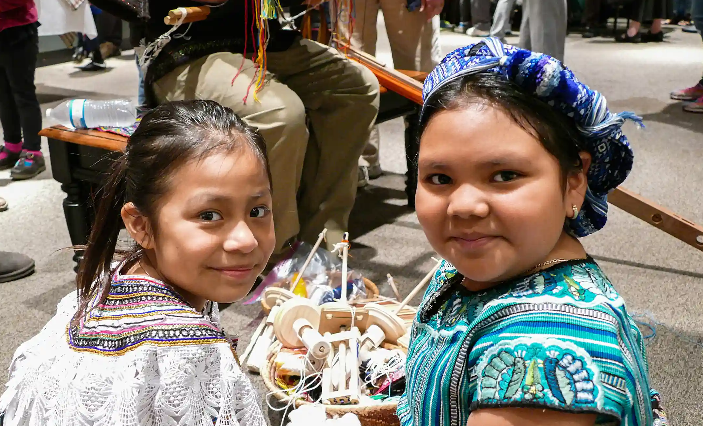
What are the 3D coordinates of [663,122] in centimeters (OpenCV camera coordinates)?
(166, -48, 370)

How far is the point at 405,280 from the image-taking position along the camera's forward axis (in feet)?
7.00

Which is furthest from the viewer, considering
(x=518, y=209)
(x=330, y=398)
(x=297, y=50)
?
(x=297, y=50)

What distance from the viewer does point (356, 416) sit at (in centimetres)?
134

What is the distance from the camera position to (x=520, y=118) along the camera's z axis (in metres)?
0.75

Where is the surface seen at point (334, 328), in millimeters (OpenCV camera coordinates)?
(-40, 264, 1593)

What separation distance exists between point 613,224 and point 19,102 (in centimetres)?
250

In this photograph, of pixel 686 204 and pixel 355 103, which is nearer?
pixel 355 103

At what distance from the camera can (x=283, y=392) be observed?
145cm

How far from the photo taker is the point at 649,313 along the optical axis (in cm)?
189

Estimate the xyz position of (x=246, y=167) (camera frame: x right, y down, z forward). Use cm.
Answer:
(-14, -6, 95)

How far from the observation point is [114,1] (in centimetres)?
172

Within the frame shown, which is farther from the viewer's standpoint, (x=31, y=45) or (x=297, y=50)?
(x=31, y=45)

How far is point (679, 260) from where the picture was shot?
221cm

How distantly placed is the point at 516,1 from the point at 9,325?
5.86 meters

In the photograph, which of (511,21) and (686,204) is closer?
(686,204)

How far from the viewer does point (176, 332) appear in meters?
0.89

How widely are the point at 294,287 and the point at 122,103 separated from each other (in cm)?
97

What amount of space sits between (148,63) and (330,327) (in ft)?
2.99

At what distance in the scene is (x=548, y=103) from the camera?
2.50 ft

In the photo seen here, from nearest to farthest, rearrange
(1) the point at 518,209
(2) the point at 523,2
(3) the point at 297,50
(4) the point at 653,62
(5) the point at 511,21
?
(1) the point at 518,209 → (3) the point at 297,50 → (2) the point at 523,2 → (4) the point at 653,62 → (5) the point at 511,21

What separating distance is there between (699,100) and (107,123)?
126 inches

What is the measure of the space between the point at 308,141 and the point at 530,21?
1354 millimetres
